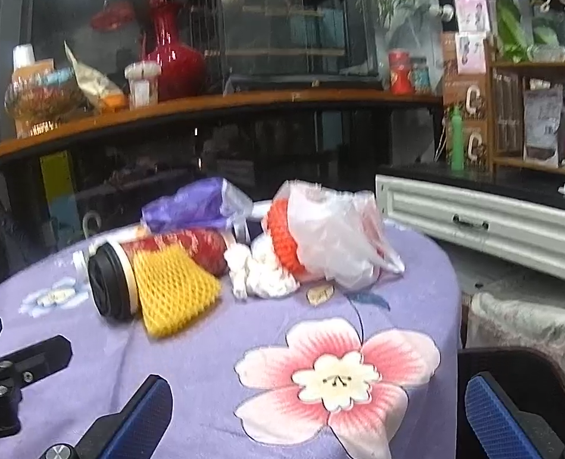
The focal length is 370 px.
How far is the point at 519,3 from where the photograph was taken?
807 mm

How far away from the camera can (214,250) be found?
0.437 metres

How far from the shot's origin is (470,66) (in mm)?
1001

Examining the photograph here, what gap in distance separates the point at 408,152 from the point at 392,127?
149 millimetres

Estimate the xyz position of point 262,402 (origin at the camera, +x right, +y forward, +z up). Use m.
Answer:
(-0.016, 0.233, -0.118)

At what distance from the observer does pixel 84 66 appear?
80.5 centimetres

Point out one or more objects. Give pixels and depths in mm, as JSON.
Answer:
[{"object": "cup", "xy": [116, 281], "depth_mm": 342}]

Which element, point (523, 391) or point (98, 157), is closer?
point (523, 391)

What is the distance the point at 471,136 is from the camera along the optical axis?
1.064 metres

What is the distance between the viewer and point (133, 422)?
0.273 feet

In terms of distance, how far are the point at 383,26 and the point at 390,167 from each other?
78.2 centimetres

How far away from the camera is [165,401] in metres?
0.105

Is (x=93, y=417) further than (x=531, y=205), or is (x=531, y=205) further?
(x=531, y=205)

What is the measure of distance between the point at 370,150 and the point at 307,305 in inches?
56.38

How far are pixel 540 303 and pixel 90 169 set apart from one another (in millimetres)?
1970

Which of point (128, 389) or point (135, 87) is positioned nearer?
point (128, 389)

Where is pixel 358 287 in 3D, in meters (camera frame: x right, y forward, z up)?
(0.080, 0.379, -0.061)

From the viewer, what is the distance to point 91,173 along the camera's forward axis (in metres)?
1.729
